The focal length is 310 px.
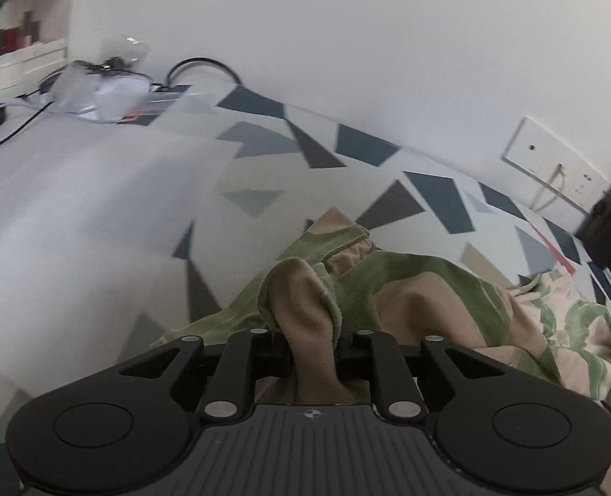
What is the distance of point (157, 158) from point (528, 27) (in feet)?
1.864

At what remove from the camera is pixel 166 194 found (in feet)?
0.855

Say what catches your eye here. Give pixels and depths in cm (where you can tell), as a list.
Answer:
- frosted sheet (79, 200): 22.3 cm
- white organiser (23, 36)
- garment (415, 284)
- tablecloth (352, 154): 40.8 cm

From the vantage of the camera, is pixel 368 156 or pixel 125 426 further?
pixel 368 156

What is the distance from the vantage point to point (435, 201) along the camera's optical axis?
1.273 ft

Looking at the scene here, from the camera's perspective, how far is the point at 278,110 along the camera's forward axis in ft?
1.471

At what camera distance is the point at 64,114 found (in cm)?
31.0

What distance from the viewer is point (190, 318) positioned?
0.186 m

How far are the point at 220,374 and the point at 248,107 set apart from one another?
436 millimetres

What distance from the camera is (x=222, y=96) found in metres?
0.436

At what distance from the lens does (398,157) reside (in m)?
0.445

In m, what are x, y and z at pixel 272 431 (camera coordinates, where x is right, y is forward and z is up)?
(-0.007, 0.054, -0.036)

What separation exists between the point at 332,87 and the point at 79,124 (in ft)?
1.262

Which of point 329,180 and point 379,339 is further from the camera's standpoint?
point 329,180

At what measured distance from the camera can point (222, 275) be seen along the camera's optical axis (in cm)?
21.6

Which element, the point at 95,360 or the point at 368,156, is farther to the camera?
the point at 368,156

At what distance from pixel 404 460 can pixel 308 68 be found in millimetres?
526

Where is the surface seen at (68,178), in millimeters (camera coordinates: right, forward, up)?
(-229, 235, 66)
